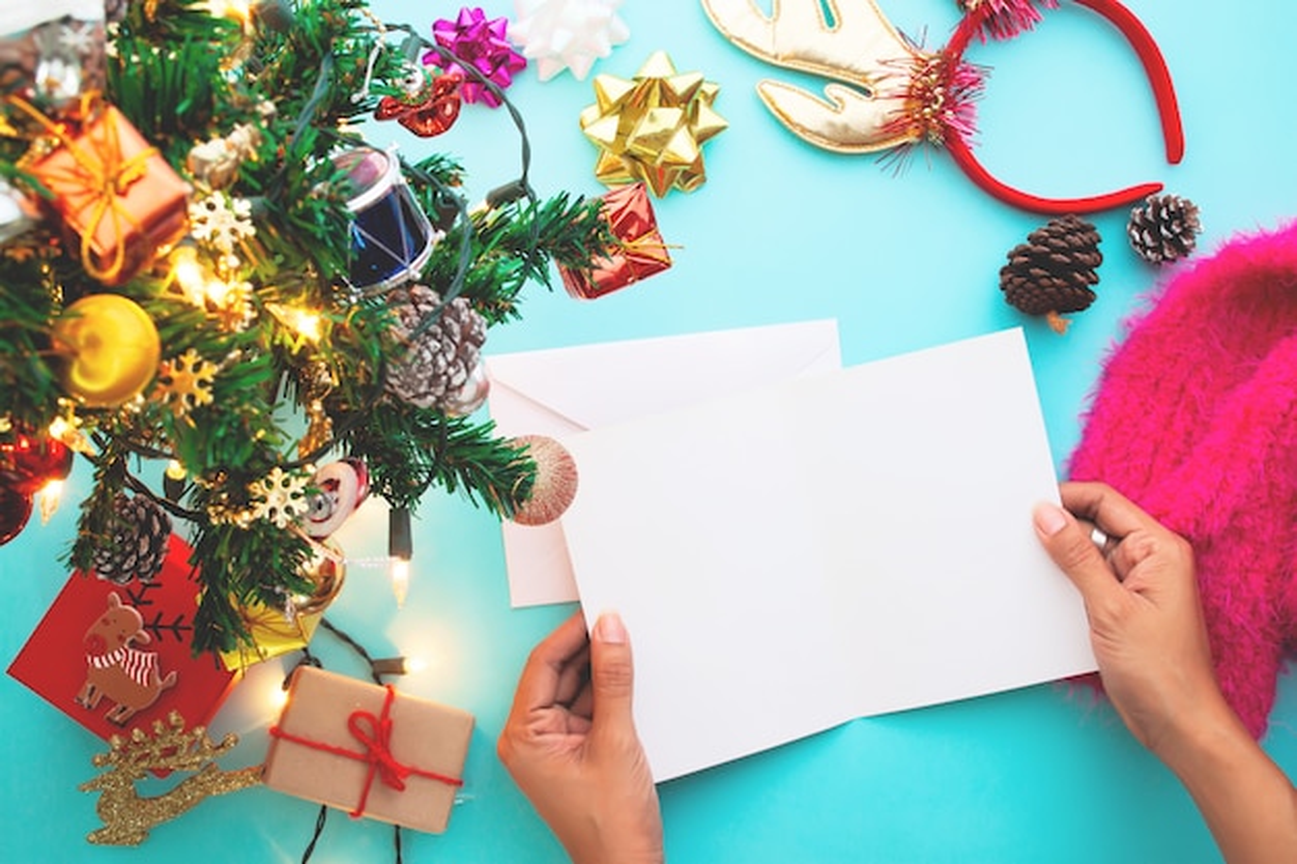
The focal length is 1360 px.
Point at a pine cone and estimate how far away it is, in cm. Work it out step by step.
Pixel: (434, 347)
Opposite edges: (427, 407), (438, 295)
Apparent span = √((438 - 427)² + (407 - 295)²) = 113 px
Real span ≈ 4.6 cm
Distance = focal length · real span / apparent span = 1360 · 4.6 / 113 = 55.4 cm
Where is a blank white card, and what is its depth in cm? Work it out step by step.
Pixel: (825, 550)
Opposite edges: (585, 608), (1057, 496)
Apparent span = √((1057 - 585)² + (608 - 496)²) = 485 px
Real span ≈ 28.3 cm
Distance = focal length · real span / apparent span = 1360 · 28.3 / 485 = 79.4 cm
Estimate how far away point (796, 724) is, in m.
0.79
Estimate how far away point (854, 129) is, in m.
0.83
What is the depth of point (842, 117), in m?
0.83
